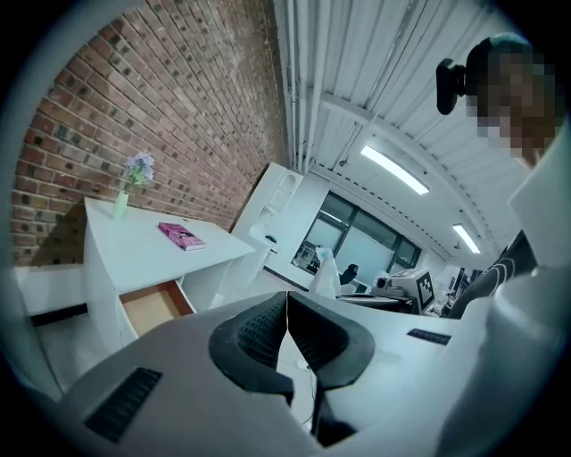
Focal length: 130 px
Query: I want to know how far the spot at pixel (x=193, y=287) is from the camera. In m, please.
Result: The camera is separated from the spot at pixel (x=193, y=287) by 1.07 meters.
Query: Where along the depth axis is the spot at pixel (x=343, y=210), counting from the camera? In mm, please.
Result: From where the picture was taken, the spot at pixel (x=343, y=210) is about 3583 millimeters away.
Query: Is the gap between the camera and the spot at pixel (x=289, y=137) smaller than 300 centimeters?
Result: yes
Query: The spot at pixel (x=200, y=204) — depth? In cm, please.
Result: Looking through the camera, the spot at pixel (x=200, y=204) is about 121 centimeters away.
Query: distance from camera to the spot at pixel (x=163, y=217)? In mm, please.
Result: The camera is separated from the spot at pixel (x=163, y=217) by 773 millimeters.
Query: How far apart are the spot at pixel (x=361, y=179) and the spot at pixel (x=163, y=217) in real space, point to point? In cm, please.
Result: The direct distance between the spot at pixel (x=361, y=179) and the spot at pixel (x=163, y=217) works out to 365 centimeters.
